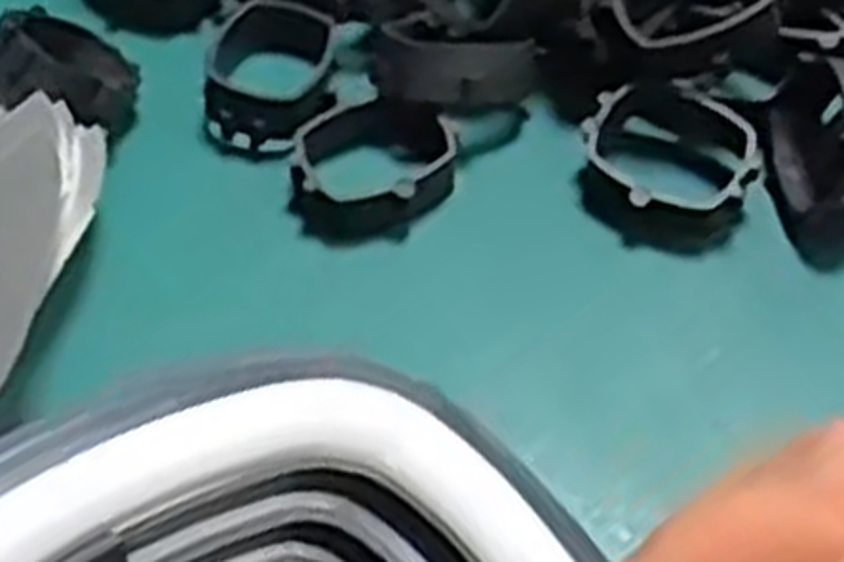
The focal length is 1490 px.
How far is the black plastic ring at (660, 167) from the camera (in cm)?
43.9
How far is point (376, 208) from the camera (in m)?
0.431
